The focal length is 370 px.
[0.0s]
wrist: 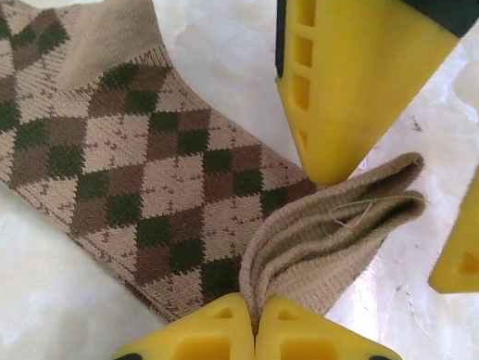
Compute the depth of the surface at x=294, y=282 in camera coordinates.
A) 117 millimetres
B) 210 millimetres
A)
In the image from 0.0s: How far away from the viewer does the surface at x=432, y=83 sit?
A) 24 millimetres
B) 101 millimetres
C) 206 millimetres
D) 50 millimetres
C)
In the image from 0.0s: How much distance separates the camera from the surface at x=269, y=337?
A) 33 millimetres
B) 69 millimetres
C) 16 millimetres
B)
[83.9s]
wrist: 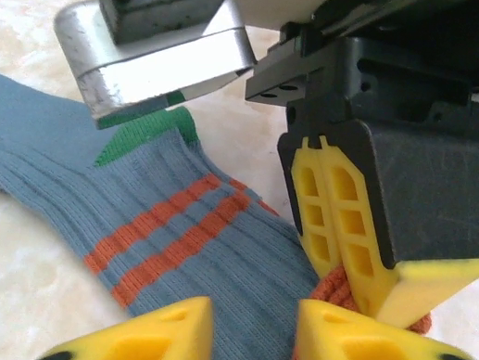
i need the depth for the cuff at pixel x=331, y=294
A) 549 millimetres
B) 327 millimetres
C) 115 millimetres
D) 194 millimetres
C)
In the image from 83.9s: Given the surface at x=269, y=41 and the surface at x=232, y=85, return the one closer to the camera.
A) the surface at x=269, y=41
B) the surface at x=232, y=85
B)
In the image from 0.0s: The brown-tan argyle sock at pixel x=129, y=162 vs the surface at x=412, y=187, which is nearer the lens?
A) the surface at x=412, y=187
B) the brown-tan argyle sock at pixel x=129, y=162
B)
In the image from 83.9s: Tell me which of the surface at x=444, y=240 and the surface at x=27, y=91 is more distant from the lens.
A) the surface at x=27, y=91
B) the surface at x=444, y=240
A)
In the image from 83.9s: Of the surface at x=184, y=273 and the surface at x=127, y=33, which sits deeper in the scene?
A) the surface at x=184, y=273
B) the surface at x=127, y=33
A)
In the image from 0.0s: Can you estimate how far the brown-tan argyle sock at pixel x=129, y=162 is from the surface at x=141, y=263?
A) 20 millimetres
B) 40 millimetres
B)
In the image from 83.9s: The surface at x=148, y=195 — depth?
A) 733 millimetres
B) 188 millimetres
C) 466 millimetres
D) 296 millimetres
B)
